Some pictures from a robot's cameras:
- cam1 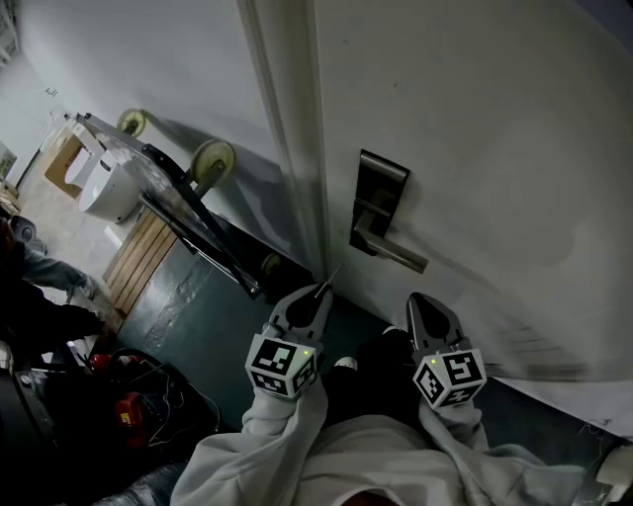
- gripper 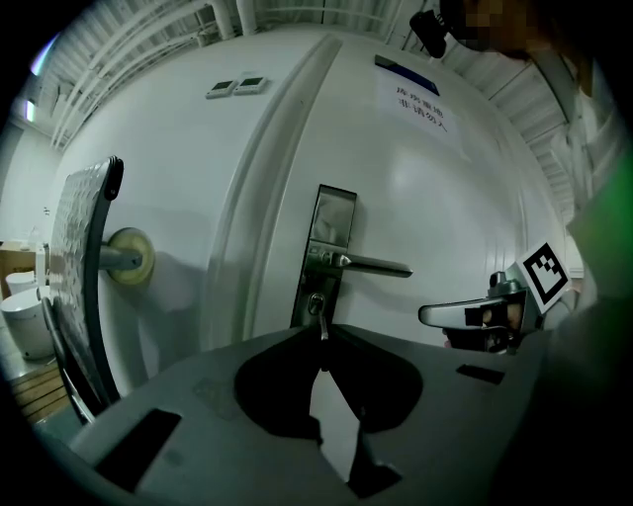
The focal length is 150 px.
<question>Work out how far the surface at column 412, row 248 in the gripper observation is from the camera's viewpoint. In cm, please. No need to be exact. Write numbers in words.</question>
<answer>Twenty-six centimetres</answer>
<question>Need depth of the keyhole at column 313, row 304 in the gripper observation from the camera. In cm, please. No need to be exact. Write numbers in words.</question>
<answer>Twenty-three centimetres</answer>
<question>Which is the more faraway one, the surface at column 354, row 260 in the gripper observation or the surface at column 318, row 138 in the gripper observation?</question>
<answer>The surface at column 318, row 138 in the gripper observation</answer>
